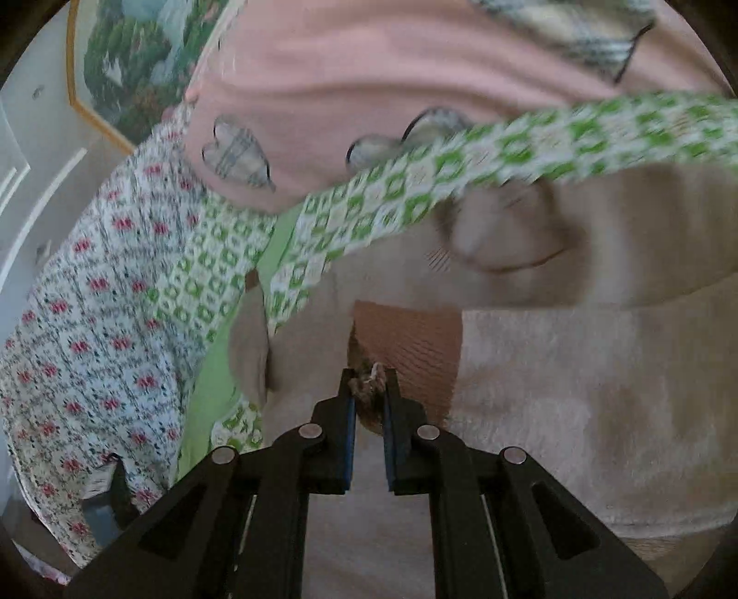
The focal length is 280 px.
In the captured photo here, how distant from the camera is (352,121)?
0.33 metres

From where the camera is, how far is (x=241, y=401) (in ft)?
1.31

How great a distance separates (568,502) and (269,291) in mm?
481

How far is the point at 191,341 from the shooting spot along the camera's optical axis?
590 mm

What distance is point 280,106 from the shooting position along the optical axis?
0.33 meters

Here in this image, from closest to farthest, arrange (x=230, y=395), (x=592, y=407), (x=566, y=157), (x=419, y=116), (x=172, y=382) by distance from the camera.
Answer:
1. (x=592, y=407)
2. (x=566, y=157)
3. (x=419, y=116)
4. (x=230, y=395)
5. (x=172, y=382)

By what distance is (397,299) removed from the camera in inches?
9.70

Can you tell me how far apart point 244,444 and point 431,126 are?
1.599ft

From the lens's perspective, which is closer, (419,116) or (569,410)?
(569,410)

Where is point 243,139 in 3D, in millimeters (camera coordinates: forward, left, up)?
(419, 222, 299)

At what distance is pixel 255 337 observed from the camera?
0.42m

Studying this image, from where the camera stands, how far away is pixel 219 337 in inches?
22.33

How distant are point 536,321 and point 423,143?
0.28m

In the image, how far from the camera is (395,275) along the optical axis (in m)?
0.26

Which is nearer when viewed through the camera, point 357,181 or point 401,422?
point 401,422

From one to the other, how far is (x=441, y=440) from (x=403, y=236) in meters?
0.22

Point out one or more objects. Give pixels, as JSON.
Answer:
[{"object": "floral sheet", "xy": [83, 300]}]

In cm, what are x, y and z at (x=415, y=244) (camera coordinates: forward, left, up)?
(25.5, -4.6, 5.5)
